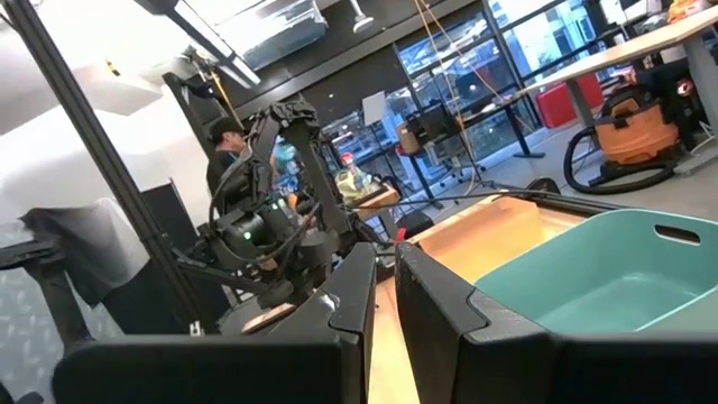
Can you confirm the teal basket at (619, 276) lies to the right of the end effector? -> yes
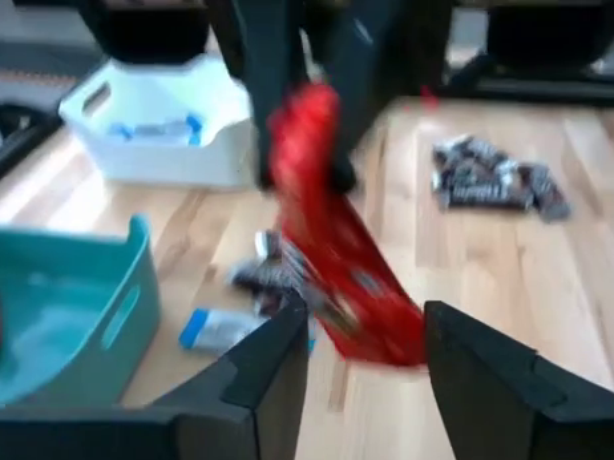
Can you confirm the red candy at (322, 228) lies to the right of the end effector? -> no
